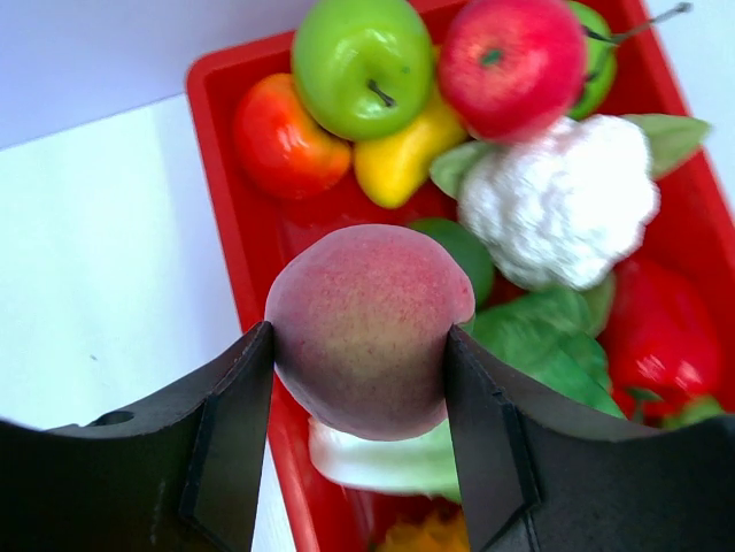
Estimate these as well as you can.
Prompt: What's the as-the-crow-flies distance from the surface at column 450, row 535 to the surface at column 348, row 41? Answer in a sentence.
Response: The straight-line distance between the surface at column 450, row 535 and the surface at column 348, row 41 is 27.0 cm.

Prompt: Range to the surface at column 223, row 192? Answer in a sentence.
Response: The surface at column 223, row 192 is at a depth of 26.7 cm.

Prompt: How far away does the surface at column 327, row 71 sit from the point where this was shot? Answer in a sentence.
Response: The surface at column 327, row 71 is at a depth of 23.4 cm.

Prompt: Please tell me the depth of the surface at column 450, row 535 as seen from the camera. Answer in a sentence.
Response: The surface at column 450, row 535 has a depth from the camera of 24.8 cm.

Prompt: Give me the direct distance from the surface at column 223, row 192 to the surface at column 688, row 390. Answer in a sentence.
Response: The surface at column 223, row 192 and the surface at column 688, row 390 sit about 29.4 cm from each other.

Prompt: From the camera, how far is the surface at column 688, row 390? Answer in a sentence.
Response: The surface at column 688, row 390 is at a depth of 25.3 cm.

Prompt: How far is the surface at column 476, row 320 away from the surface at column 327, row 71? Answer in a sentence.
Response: The real-world distance between the surface at column 476, row 320 and the surface at column 327, row 71 is approximately 15.8 cm.

